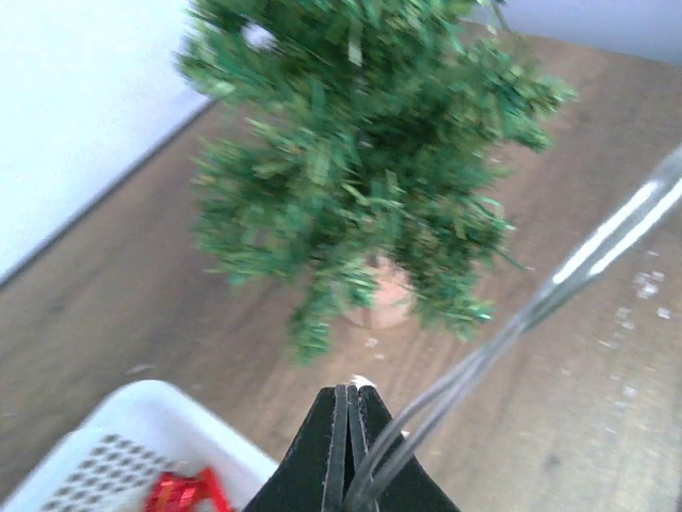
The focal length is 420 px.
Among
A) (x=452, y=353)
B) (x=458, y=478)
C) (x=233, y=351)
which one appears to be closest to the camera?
(x=458, y=478)

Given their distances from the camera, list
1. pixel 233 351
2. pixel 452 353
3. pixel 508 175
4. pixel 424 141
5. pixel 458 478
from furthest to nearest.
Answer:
1. pixel 508 175
2. pixel 233 351
3. pixel 452 353
4. pixel 458 478
5. pixel 424 141

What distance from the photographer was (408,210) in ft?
0.723

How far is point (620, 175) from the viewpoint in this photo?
1.613 feet

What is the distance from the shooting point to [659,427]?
0.346 meters

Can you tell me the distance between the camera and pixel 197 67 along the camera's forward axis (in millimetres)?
190

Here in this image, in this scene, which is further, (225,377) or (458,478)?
(225,377)

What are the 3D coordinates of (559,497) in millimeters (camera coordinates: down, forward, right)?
(189, 328, 171)

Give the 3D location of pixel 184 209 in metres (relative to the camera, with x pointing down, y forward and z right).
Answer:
(-0.067, 0.555, -0.214)

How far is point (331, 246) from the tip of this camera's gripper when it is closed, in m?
0.137

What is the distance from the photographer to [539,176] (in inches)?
19.90

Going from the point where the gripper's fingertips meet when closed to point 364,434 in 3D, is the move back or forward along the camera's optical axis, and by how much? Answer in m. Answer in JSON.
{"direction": "back", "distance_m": 0.026}

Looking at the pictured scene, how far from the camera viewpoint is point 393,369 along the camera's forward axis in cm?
40.1

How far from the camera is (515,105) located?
0.713ft

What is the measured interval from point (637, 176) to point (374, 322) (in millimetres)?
359

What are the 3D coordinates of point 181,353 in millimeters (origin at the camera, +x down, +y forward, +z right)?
(99, 440, -173)

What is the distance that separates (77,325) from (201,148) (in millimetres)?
293

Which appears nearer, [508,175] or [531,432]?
[531,432]

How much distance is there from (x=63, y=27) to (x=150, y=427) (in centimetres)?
47.9

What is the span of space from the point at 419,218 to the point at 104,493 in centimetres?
31.3

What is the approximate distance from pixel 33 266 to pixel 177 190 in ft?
0.673

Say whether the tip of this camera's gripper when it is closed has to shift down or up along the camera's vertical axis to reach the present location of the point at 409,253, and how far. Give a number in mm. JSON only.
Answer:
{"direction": "up", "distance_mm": 38}

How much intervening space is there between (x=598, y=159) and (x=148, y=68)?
624 mm

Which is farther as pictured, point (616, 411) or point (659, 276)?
point (659, 276)

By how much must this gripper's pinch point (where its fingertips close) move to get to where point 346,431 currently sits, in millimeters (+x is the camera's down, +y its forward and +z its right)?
(-4, -21, 0)

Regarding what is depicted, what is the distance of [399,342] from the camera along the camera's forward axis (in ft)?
1.363

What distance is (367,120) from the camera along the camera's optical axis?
0.218 meters
